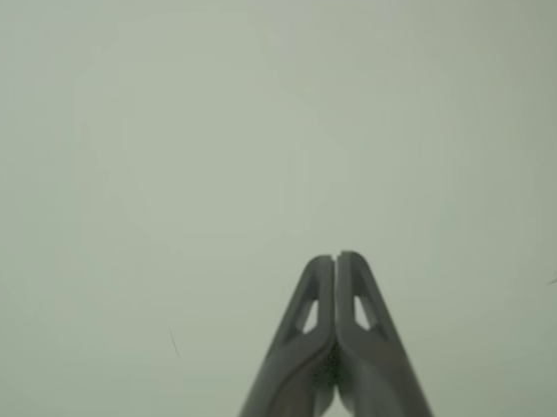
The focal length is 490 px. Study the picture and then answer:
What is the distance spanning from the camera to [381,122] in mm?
718

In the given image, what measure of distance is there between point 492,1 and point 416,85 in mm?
132

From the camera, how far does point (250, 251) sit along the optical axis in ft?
2.661

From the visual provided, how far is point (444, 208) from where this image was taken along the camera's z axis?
754mm

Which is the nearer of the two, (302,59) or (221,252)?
(302,59)

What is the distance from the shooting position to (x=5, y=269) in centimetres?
86.1

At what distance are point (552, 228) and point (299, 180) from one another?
0.400 meters

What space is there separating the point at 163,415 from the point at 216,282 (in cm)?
33.2

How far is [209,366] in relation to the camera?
897 mm

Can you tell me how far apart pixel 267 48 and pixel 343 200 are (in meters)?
0.236

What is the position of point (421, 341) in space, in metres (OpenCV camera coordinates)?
(0.256, 0.236, 0.846)

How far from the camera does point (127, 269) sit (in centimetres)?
83.8

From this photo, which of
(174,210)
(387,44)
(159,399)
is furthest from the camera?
(159,399)

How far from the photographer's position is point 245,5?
67.9 cm

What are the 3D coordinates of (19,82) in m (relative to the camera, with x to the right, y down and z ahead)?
(-0.355, -0.171, 0.739)

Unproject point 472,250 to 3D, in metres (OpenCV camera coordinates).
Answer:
(0.312, 0.065, 0.774)

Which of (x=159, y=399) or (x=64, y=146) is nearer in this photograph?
(x=64, y=146)

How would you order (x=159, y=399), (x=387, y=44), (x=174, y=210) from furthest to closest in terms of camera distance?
(x=159, y=399), (x=174, y=210), (x=387, y=44)

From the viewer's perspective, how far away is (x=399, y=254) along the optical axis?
79.1 cm

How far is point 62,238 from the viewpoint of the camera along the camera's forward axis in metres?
0.828

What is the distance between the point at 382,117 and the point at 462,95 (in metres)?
0.111

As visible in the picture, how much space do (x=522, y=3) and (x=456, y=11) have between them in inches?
3.24
